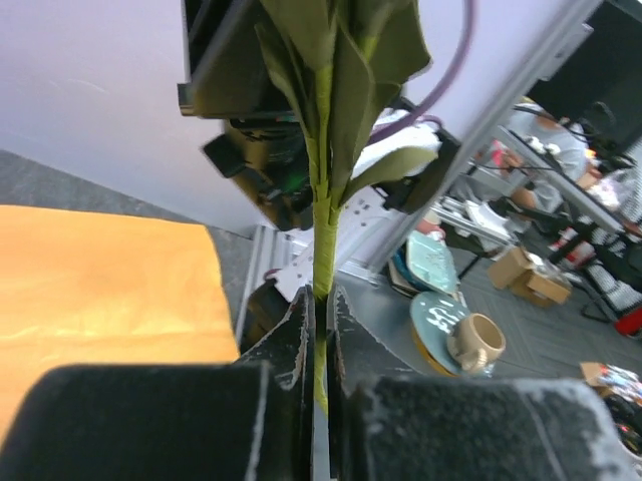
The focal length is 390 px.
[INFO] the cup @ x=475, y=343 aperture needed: 0.11 m
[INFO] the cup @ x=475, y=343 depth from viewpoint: 0.75 m
